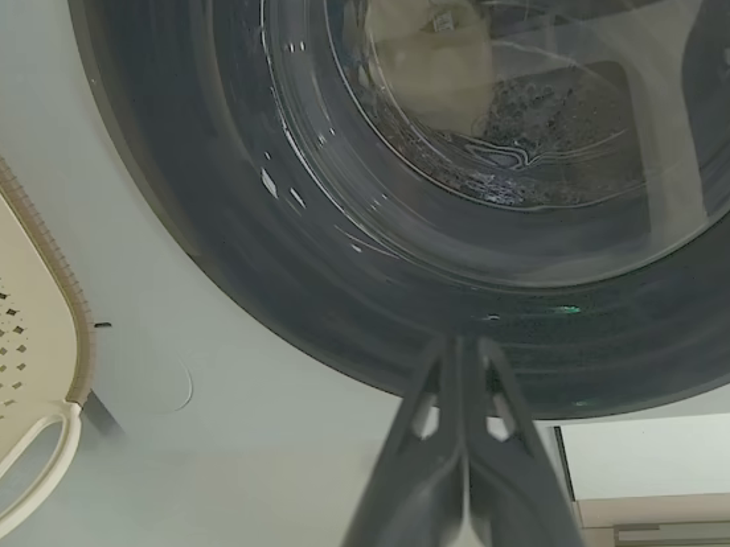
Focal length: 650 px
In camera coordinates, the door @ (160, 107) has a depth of 35.3 cm.
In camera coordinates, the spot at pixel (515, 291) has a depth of 42.4 cm.
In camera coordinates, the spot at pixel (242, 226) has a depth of 38.3 cm.
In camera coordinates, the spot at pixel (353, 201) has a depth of 41.1 cm.
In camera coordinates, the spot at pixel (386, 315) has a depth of 41.3 cm.
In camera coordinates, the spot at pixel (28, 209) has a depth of 40.4 cm.
